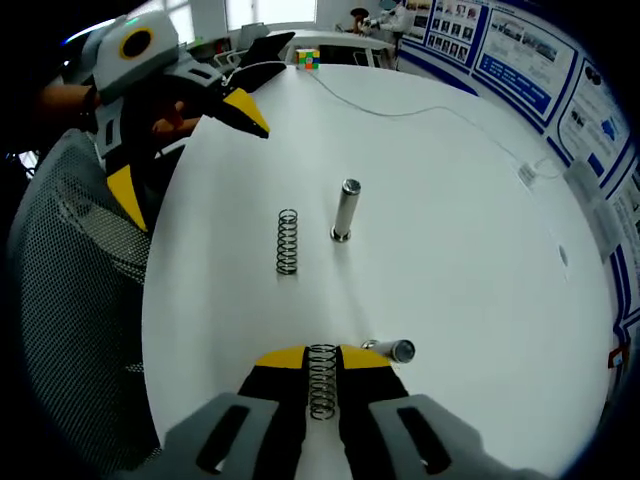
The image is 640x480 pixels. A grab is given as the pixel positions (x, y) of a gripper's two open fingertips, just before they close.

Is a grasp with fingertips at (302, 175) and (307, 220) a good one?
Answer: No

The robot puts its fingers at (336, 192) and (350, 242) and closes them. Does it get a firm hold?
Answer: Yes

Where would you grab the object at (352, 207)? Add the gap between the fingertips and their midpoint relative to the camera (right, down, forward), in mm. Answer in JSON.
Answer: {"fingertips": [[330, 205], [360, 226]], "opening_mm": 27, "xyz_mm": [15, -23, 148]}

